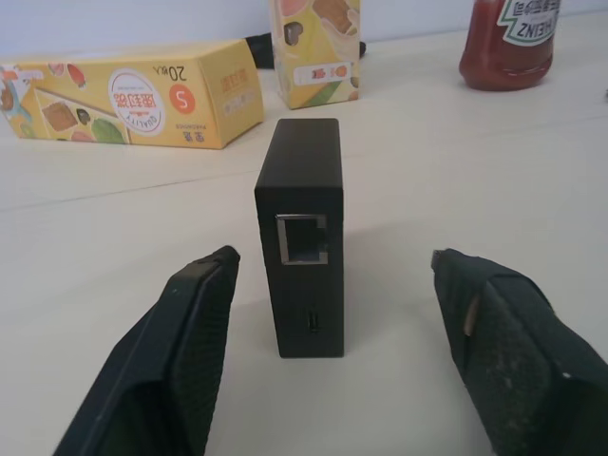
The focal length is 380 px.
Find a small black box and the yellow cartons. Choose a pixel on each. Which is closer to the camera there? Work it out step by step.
Small black box: at (299, 234), depth: about 8.8 cm
Yellow cartons: at (132, 105), depth: about 27.2 cm
Depths: 8.8 < 27.2
Answer: small black box
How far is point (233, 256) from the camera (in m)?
0.101
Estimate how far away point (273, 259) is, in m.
0.093
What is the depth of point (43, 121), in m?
0.312
